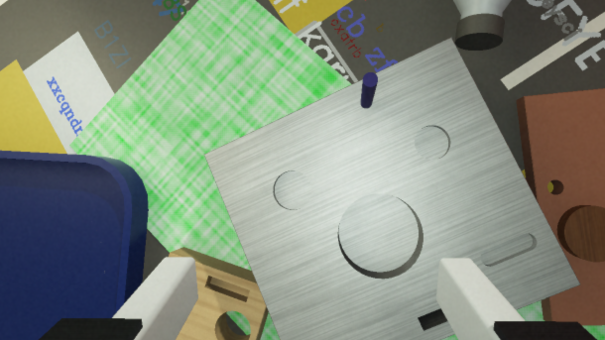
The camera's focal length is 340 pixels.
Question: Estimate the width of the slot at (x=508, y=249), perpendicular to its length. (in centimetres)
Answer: about 1.0 cm

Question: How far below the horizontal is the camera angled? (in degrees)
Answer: about 81°

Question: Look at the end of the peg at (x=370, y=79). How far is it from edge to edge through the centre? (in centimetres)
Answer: about 0.7 cm

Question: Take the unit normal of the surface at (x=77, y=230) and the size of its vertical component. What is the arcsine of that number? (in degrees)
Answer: about 90°

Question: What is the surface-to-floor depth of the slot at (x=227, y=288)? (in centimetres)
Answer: about 1.0 cm

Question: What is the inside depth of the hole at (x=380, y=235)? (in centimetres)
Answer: about 1.6 cm

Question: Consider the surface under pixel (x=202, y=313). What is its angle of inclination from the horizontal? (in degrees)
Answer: about 0°

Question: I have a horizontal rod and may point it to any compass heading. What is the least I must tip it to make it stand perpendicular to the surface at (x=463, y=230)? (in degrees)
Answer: about 90°

